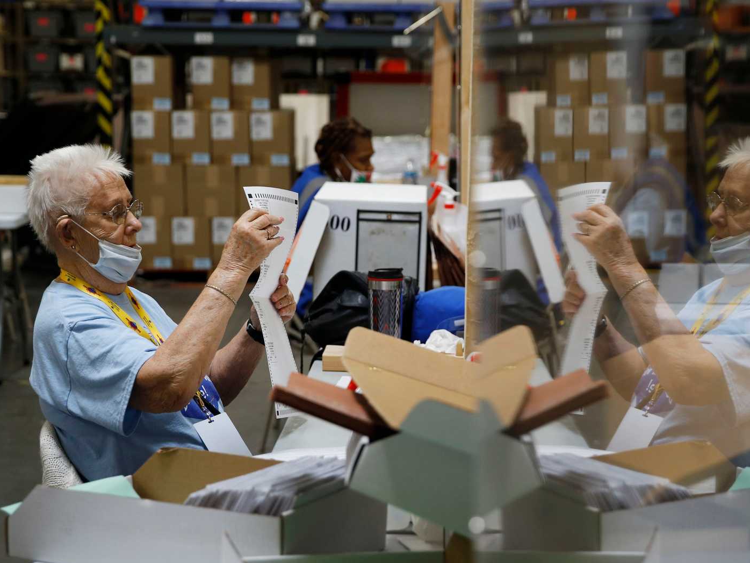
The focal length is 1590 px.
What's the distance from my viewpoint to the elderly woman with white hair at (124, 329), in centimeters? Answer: The depth is 270.1 cm.
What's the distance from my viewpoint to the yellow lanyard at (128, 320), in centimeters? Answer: The depth is 282.6 cm.
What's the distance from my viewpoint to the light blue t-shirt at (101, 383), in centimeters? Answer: The depth is 263.5 cm.
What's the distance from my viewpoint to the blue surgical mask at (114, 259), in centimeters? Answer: The depth is 281.6 cm.
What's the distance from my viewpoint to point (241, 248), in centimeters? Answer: The depth is 272.7 cm.
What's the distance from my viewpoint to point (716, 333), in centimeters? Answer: The depth is 187.4 cm.
